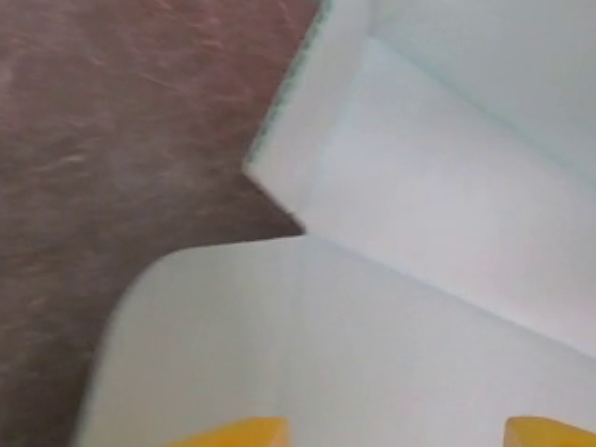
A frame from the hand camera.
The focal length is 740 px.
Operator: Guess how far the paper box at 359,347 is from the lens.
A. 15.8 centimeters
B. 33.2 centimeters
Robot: A
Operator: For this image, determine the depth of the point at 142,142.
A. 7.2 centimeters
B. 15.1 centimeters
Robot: B
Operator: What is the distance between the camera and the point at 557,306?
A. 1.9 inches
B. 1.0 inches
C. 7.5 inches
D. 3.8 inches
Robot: C
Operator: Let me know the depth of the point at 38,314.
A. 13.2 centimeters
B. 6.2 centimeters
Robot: A
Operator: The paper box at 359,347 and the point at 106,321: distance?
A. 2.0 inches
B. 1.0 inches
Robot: A
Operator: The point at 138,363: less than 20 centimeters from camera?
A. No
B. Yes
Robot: B
